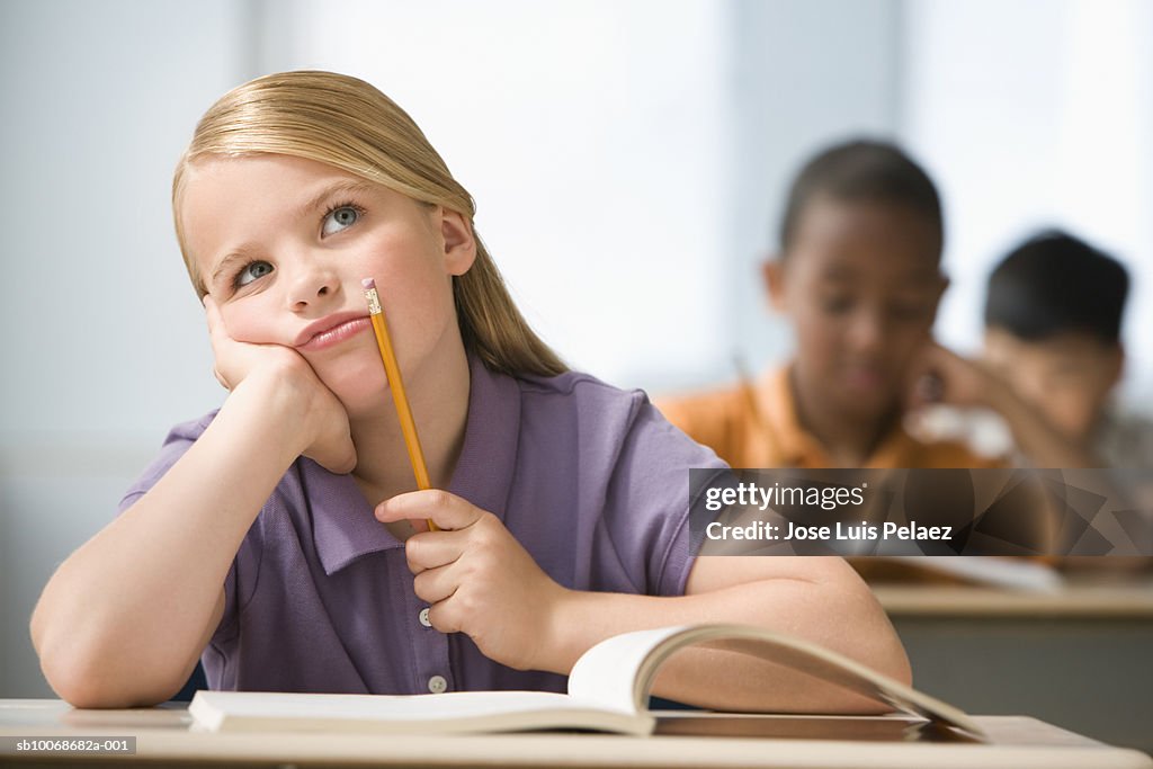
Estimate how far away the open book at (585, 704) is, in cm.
141.4
